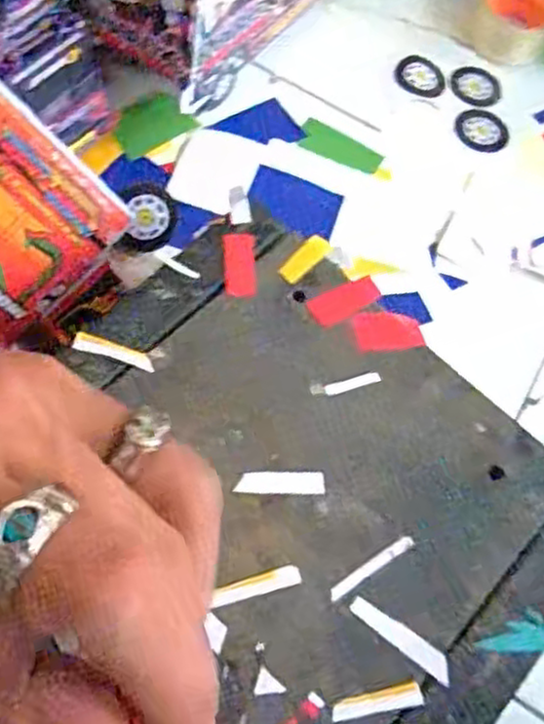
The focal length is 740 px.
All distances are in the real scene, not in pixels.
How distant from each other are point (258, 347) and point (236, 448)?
0.195 ft

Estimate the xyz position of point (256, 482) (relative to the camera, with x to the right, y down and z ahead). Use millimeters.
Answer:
(-8, 60, 383)

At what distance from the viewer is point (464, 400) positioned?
1.358 feet

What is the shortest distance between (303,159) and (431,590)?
1.503ft

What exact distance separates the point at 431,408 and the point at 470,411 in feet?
0.07

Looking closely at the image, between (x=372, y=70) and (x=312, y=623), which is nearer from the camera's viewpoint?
(x=312, y=623)

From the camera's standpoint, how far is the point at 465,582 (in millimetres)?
379

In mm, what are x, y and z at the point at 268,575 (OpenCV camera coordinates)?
(-2, 101, 367)

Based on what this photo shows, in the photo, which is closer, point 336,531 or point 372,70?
point 336,531

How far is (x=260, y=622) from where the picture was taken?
35.9cm

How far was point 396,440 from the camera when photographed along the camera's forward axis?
1.316ft

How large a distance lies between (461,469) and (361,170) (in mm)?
400

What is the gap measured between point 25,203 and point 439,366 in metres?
0.28

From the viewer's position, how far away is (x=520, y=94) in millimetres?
775

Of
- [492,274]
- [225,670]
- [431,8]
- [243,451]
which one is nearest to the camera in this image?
[225,670]

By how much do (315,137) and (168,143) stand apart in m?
0.15

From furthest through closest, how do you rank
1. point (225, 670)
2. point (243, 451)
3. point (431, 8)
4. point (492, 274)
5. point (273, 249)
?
point (431, 8) > point (492, 274) > point (273, 249) > point (243, 451) > point (225, 670)

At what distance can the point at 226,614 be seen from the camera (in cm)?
35.8

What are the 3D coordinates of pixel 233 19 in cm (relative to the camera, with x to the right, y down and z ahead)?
(-3.2, -29.5, 60.3)

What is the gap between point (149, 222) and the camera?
1.728 feet

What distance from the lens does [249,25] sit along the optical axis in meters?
0.64

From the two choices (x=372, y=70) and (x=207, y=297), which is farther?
(x=372, y=70)

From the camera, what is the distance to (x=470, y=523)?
389 millimetres
